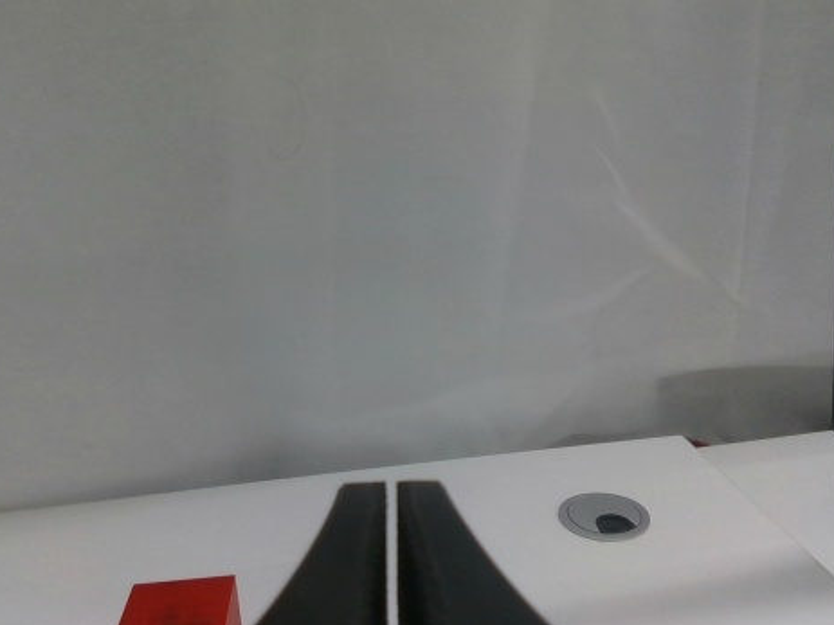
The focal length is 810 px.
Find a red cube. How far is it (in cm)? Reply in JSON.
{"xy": [177, 613], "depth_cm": 38.2}
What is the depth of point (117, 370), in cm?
58.3
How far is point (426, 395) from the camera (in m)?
0.644
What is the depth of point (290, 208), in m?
0.572
